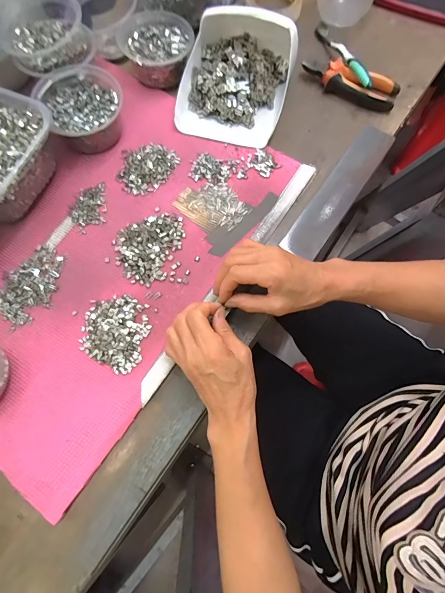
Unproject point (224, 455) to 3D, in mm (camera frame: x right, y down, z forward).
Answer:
(2, 155, 307)

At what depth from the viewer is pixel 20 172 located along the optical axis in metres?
0.383

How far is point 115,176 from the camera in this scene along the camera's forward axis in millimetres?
451

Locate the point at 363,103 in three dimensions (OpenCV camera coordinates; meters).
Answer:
(0.218, -0.297, 0.487)

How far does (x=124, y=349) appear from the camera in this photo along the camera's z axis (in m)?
0.372

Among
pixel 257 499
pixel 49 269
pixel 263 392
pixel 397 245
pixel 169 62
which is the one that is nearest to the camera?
pixel 257 499

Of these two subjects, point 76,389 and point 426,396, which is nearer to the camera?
point 76,389

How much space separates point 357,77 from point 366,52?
4.16 inches

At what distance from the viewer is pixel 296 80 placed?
0.518 m

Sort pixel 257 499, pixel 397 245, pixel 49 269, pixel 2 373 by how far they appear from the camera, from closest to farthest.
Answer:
pixel 257 499, pixel 2 373, pixel 49 269, pixel 397 245

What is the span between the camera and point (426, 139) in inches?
43.00

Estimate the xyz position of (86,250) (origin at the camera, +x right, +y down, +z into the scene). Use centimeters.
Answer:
(-18.0, -6.1, 41.9)

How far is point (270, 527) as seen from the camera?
0.963 feet

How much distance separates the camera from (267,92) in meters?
0.478

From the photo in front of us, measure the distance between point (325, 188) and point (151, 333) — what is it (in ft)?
1.022

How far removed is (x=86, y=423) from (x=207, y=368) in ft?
0.529

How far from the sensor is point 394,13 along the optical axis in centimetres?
55.4

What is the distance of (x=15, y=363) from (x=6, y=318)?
57 mm

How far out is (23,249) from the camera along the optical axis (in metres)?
0.424

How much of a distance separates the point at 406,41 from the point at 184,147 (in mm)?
433

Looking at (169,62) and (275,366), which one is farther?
(275,366)

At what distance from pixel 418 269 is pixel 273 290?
0.172 metres

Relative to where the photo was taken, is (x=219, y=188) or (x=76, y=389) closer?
(x=76, y=389)
